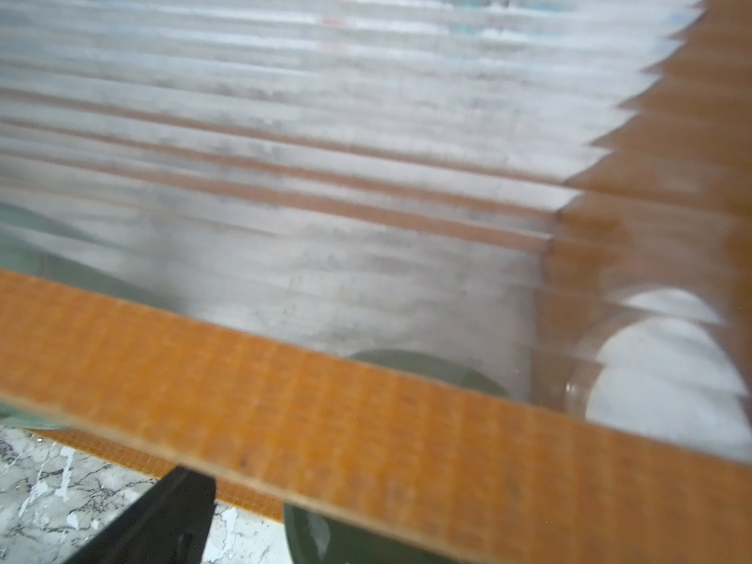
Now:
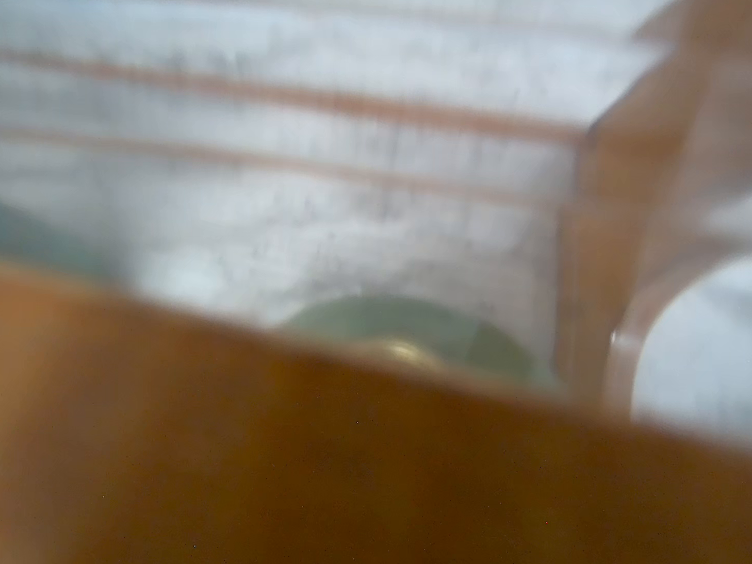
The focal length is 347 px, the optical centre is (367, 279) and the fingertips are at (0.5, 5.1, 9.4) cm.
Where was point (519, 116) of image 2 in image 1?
[496, 228]
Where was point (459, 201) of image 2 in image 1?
[452, 280]
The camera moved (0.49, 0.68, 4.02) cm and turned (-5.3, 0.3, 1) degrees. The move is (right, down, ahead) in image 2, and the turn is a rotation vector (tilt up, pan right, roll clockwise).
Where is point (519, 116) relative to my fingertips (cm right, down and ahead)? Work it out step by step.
Match in image 1: (496, 228)
Lens distortion: small, but non-square pixels can throw off triangulation
Depth ~ 19.2 cm
Right of the camera ~ 8.4 cm
Down from the camera ~ -8.4 cm
From the fingertips = (right, down, depth) - fingertips = (8.4, -8.4, 19.2) - (0.5, 5.1, 9.4) = (7.9, -13.5, 9.8) cm
Would the fingertips close on that exact spot? no
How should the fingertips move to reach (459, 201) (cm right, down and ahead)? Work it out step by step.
Match in image 1: (452, 280)
Lens distortion: small, but non-square pixels can throw off triangulation
Depth ~ 18.3 cm
Right of the camera ~ 4.8 cm
Down from the camera ~ -3.8 cm
From the fingertips = (right, down, depth) - fingertips = (4.8, -3.8, 18.3) - (0.5, 5.1, 9.4) = (4.3, -8.9, 8.9) cm
Would the fingertips close on that exact spot? no
